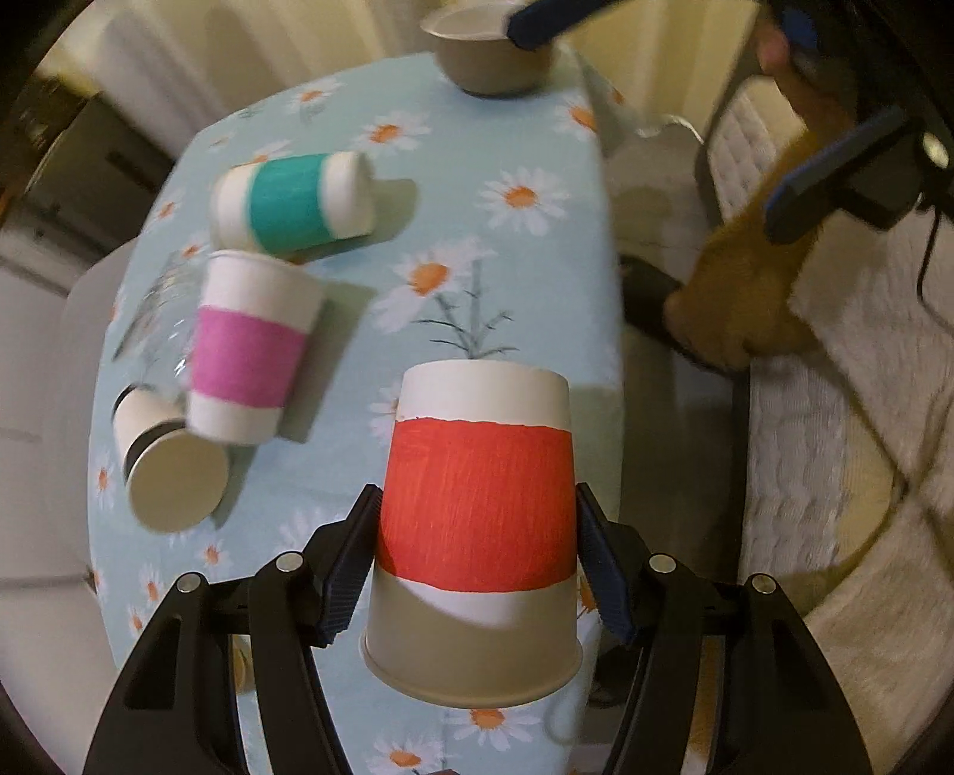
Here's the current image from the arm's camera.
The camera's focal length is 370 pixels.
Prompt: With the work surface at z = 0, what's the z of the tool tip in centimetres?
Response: 4.3 cm

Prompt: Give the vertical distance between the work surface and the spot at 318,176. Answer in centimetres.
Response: 5.4 cm

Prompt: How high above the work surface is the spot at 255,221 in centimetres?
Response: 5.2 cm

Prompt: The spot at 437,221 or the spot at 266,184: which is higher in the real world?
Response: the spot at 266,184

